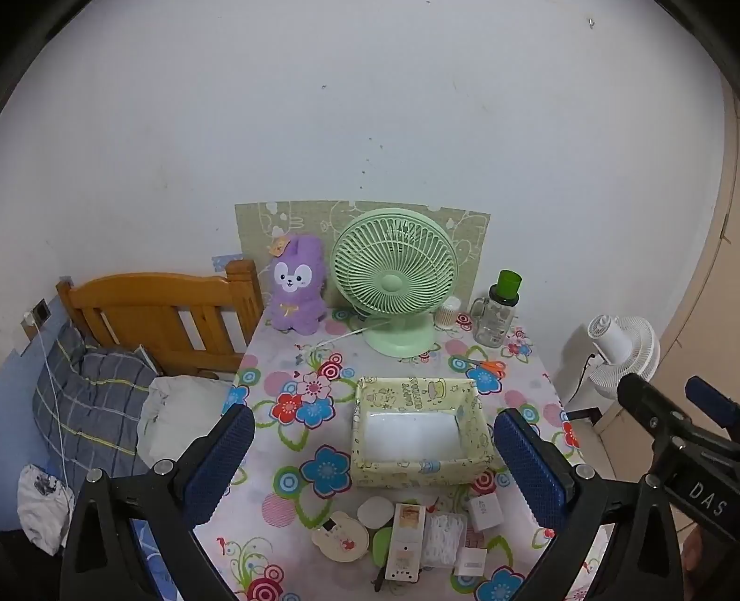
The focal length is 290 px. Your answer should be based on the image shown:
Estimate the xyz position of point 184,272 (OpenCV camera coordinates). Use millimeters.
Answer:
(-524, -90, 691)

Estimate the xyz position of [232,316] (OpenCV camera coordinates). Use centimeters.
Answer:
(-40.1, 4.2, 77.2)

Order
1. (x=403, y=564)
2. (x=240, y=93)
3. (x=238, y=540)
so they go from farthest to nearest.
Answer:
1. (x=240, y=93)
2. (x=238, y=540)
3. (x=403, y=564)

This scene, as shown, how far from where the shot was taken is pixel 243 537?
28.7 centimetres

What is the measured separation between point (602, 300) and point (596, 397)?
29.63 inches

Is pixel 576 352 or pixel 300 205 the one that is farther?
pixel 576 352

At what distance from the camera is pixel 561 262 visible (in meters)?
0.682

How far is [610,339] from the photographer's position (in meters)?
0.619

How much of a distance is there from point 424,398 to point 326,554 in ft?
0.997

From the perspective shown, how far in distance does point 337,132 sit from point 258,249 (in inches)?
13.26

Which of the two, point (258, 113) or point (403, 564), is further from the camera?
point (258, 113)

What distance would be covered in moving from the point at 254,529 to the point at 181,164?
2.485 ft

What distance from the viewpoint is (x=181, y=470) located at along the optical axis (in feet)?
0.191

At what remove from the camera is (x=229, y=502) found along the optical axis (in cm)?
33.1

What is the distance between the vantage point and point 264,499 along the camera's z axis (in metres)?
0.346

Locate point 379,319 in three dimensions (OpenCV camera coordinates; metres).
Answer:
(0.022, 0.045, 0.686)

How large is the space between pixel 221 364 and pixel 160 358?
281mm

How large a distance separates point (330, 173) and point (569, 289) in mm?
750

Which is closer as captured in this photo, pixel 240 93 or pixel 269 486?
pixel 269 486

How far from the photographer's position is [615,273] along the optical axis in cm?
68.8

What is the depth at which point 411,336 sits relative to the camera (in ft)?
2.144

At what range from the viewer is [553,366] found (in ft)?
3.050

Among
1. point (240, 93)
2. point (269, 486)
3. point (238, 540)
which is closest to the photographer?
point (238, 540)
